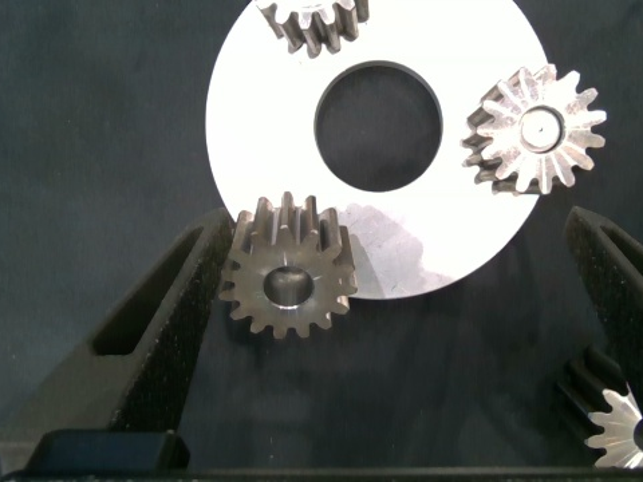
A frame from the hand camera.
Seen from the camera, which is farther off, pixel (149, 87) or pixel (135, 459)? pixel (149, 87)
How long would a straight line from pixel (204, 217) to pixel (135, 459) be? Answer in centimetres. 6.9 centimetres
If you measured from the camera, how much farther would pixel (373, 328) be than pixel (204, 217)? Answer in centimetres. 6.6 centimetres
Nearer to camera: pixel (133, 299), or pixel (452, 106)? pixel (133, 299)
Need depth of pixel (584, 350) from the camera. Answer in centimetres. 17.5 centimetres
